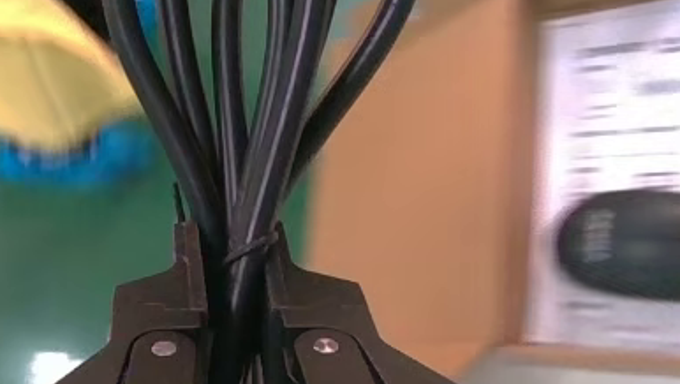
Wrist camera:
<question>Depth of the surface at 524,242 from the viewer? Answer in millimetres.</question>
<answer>approximately 502 mm</answer>
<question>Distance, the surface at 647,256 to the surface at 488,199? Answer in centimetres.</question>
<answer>approximately 9.1 cm</answer>
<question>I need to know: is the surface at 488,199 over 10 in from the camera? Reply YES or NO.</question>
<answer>YES</answer>
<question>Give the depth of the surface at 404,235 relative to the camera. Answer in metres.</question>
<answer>approximately 0.554 m</answer>
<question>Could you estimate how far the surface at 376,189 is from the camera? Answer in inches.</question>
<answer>approximately 23.5 in</answer>
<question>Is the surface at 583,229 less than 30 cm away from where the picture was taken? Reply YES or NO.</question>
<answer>NO</answer>
